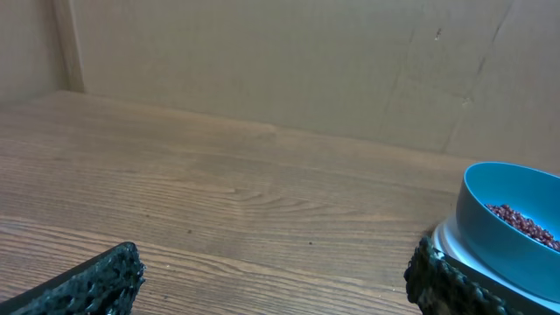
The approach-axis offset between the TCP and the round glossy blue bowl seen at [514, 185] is 22.9 cm.
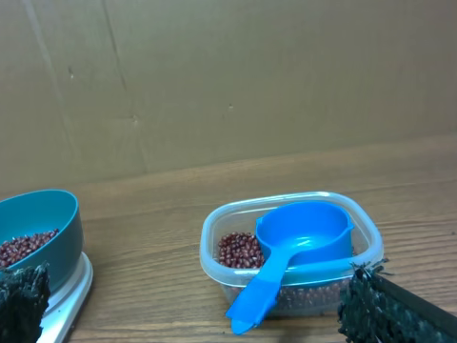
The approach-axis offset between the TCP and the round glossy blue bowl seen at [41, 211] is 26.9 cm.
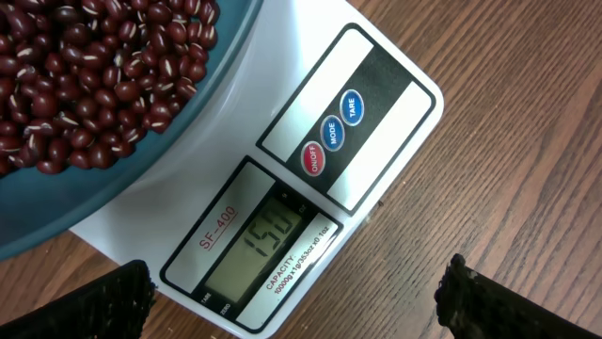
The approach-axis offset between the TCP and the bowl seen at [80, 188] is 1.0 cm.
